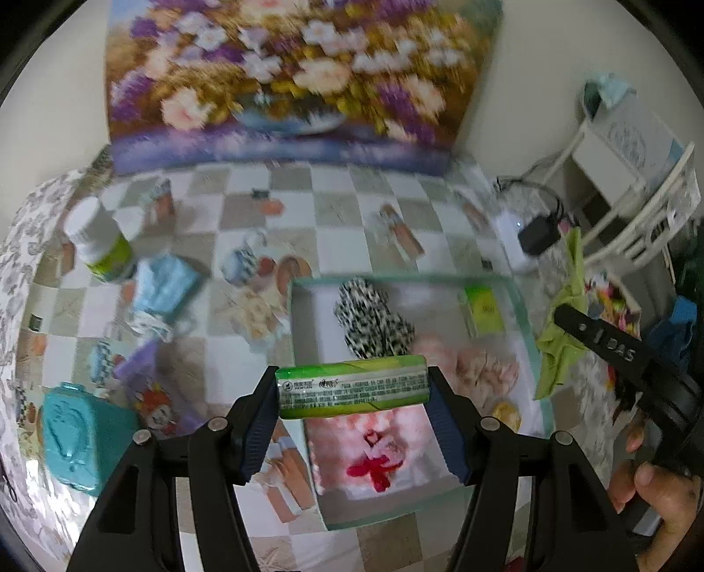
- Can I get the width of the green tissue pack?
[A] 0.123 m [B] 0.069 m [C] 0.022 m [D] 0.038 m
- [C]
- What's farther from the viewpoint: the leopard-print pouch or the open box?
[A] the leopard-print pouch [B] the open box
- [B]
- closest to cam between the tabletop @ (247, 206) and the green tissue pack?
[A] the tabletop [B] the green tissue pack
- [B]
